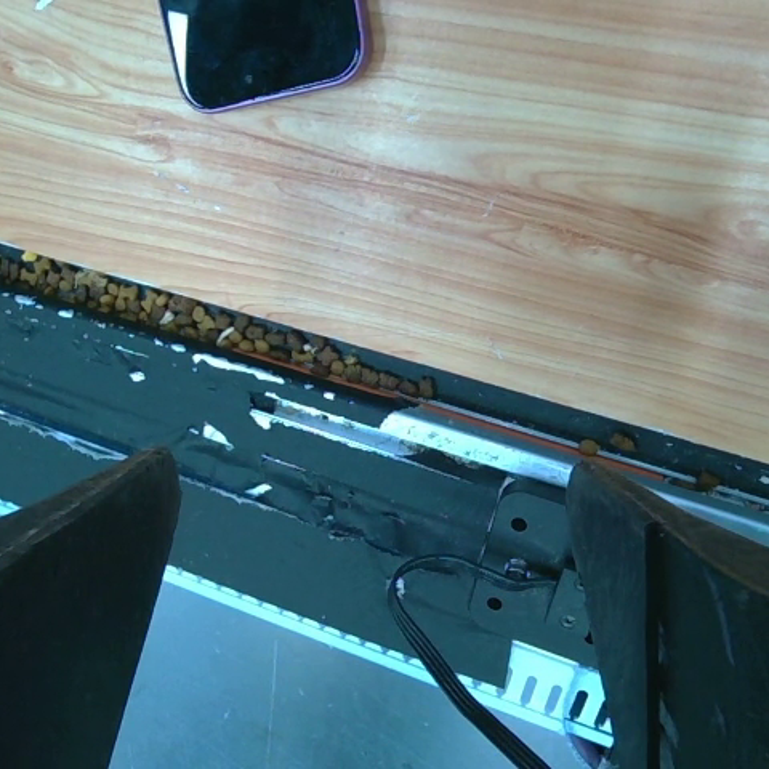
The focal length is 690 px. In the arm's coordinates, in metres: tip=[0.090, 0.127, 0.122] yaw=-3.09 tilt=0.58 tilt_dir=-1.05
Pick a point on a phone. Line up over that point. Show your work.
Phone: pixel (260, 48)
Spot straight below the gripper: (472, 324)
Offset right in the picture ≈ -0.071 m
Offset up in the picture ≈ 0.093 m
Picture right, in the arm's axes = (cos(yaw), sin(yaw)) = (cos(-3.09), sin(-3.09)) = (-0.999, -0.052)
Picture up, in the arm's axes = (-sin(yaw), cos(yaw)) = (0.052, -0.999)
Move = offset right × picture right + offset up × picture up = -0.071 × (-0.999, -0.052) + 0.093 × (0.052, -0.999) = (0.076, -0.089) m
New position = tip + move = (0.090, 0.127) + (0.076, -0.089) = (0.166, 0.038) m
Distance to move = √(0.076² + (-0.089)²) = 0.117 m
Lined up to begin with (within 0.02 m)? 0.117 ≥ 0.02, so no
